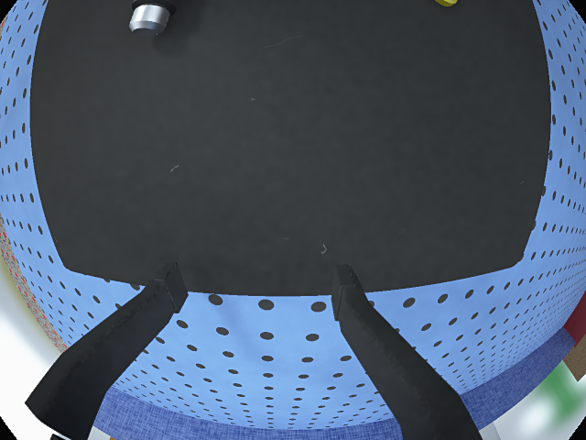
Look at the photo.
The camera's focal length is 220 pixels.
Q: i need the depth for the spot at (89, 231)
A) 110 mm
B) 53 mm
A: A) 110 mm
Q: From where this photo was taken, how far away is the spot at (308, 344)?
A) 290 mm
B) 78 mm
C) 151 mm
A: C) 151 mm
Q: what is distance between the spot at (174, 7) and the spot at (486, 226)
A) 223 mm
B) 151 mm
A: A) 223 mm
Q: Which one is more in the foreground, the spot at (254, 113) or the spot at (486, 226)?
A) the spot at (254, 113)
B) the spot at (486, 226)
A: A) the spot at (254, 113)
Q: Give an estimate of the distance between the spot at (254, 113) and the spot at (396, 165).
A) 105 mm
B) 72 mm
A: B) 72 mm
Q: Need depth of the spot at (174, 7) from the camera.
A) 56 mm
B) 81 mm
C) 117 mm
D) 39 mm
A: A) 56 mm
